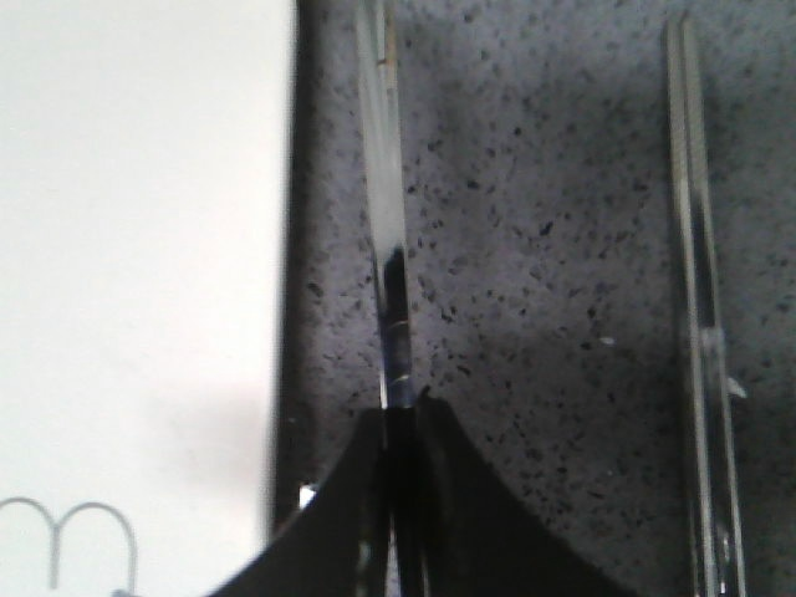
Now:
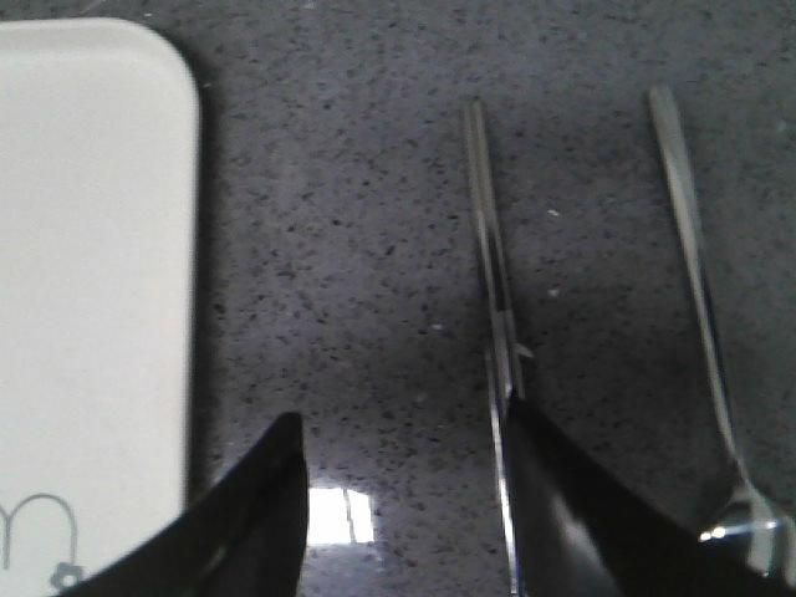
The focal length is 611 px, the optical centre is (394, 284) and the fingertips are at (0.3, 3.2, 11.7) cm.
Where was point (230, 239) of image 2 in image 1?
[332, 198]
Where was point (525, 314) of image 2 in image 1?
[739, 335]
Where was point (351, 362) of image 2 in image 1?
[485, 377]
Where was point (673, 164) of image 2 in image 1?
out of view
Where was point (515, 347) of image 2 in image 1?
[724, 381]
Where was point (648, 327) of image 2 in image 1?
out of view
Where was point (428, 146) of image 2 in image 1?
[611, 81]
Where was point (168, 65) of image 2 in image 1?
out of view
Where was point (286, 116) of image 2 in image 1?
[411, 30]
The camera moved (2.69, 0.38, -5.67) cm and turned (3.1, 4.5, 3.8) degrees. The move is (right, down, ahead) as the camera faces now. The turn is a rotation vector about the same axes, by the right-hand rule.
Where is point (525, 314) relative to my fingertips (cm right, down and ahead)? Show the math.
Match in image 1: (739, 335)
Lens distortion: small
Corrected for the turn = (739, 335) rotated by (-3.1, -4.5, -3.8) degrees = (683, 345)
Parallax in x = 683 - 525 = 158 px
Pixels from centre = 683 - 394 = 289 px
Depth = (focal length · move right - pixels from centre · move ahead) / parallax = (611 · 2.69 - 289 · (-5.67)) / 158 = (1643.59 - (-1638.63)) / 158 = 3282.22 / 158 = 20.8 cm
Right of the camera = (x - centre x) · depth / focal length = (525 - 394) · 20.8 / 611 = 4.5 cm
Down from the camera = (y - centre y) · depth / focal length = (314 - 284) · 20.8 / 611 = 1.0 cm
From the fingertips = (right, down, depth) - fingertips = (4.5, 1.0, 20.8) - (0.3, 3.2, 11.7) = (4.2, -2.2, 9.1) cm
Between the fingers? no
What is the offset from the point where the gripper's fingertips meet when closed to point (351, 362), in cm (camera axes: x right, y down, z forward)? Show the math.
Match in image 1: (485, 377)
Lens distortion: small
Corrected for the turn = (485, 377) rotated by (-3.1, -4.5, -3.8) degrees = (444, 405)
Parallax in x = 444 - 351 = 93 px
Pixels from centre = 444 - 394 = 50 px
Depth = (focal length · move right - pixels from centre · move ahead) / parallax = (611 · 2.69 - 50 · (-5.67)) / 93 = (1643.59 - (-283.5)) / 93 = 1927.09 / 93 = 20.7 cm
Right of the camera = (x - centre x) · depth / focal length = (351 - 394) · 20.7 / 611 = -1.5 cm
Down from the camera = (y - centre y) · depth / focal length = (362 - 284) · 20.7 / 611 = 2.6 cm
From the fingertips = (right, down, depth) - fingertips = (-1.5, 2.6, 20.7) - (0.3, 3.2, 11.7) = (-1.8, -0.6, 9.0) cm
Between the fingers? no
